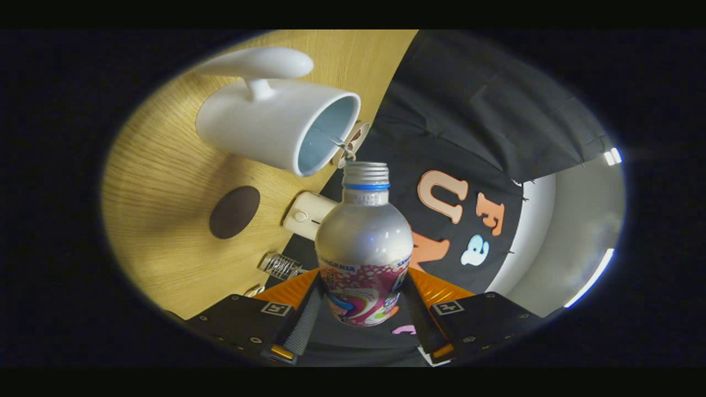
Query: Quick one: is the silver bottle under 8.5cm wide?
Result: Yes.
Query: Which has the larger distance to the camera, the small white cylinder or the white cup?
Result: The small white cylinder.
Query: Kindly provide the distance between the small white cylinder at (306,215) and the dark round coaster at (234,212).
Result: 19.5cm.
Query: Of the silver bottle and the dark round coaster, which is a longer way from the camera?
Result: The dark round coaster.
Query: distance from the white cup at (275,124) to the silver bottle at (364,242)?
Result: 8.5cm.
